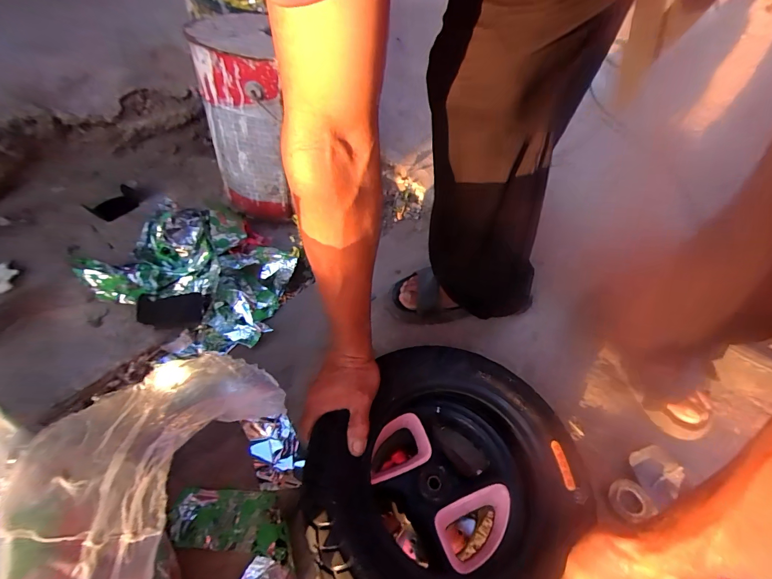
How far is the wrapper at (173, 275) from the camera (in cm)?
71.8
